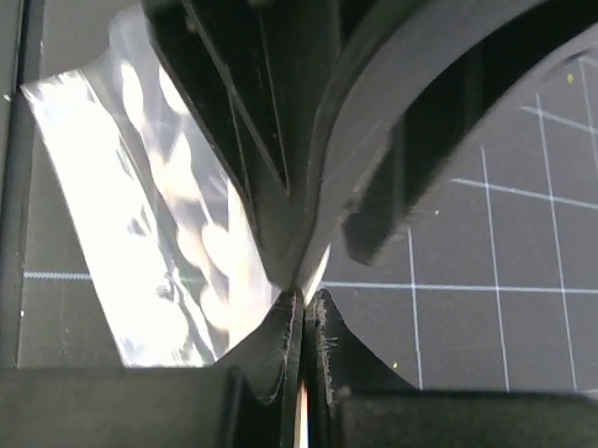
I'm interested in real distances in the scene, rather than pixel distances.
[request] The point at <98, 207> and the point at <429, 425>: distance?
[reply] It comes to 29.7 centimeters.
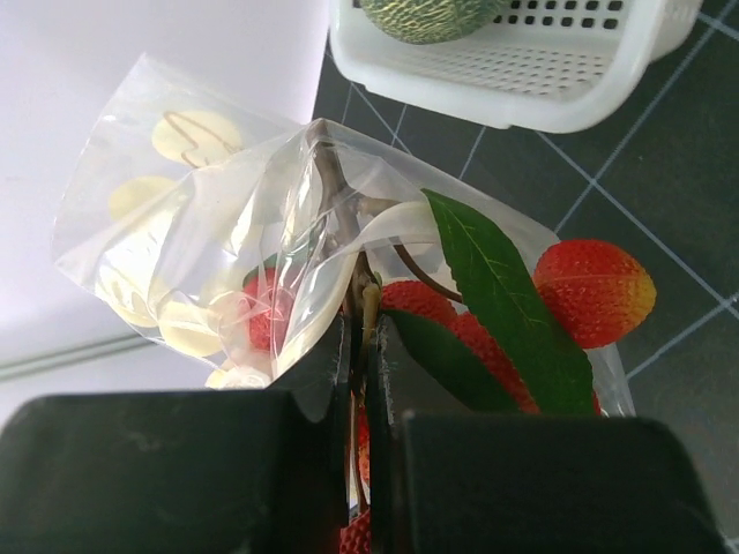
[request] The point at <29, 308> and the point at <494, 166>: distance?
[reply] It comes to 72.7 centimeters.
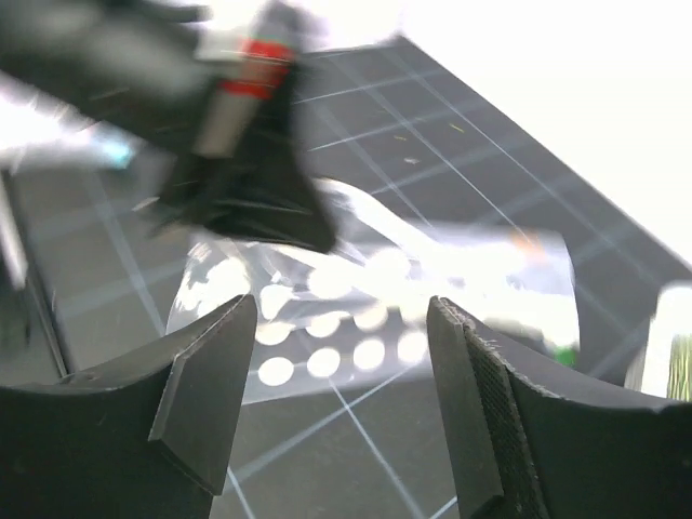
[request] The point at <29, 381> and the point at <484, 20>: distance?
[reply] It comes to 78.5 centimeters.
